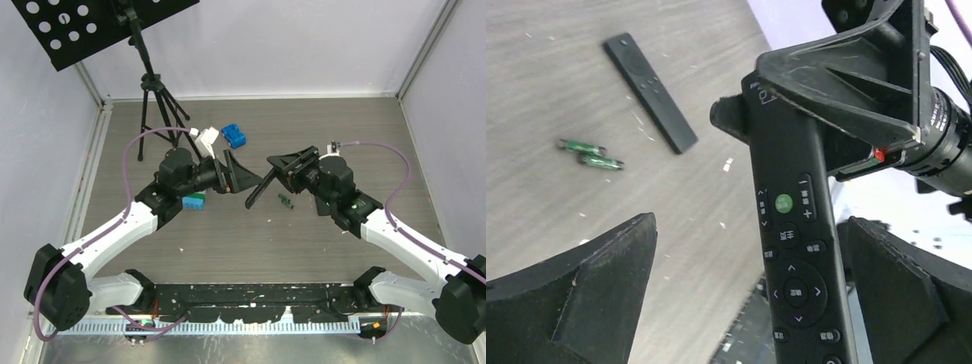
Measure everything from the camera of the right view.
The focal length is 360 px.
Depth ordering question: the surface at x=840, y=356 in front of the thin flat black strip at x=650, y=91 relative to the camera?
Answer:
Yes
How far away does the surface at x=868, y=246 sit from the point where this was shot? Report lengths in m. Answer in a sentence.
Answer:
Looking through the camera, the surface at x=868, y=246 is about 0.116 meters away.
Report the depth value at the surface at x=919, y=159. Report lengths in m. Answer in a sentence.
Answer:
The range from the camera to the surface at x=919, y=159 is 0.217 meters.
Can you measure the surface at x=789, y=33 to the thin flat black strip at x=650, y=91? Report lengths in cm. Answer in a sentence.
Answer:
Measured point to point, the surface at x=789, y=33 and the thin flat black strip at x=650, y=91 are 37.0 centimeters apart.
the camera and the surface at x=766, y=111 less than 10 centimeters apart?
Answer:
No
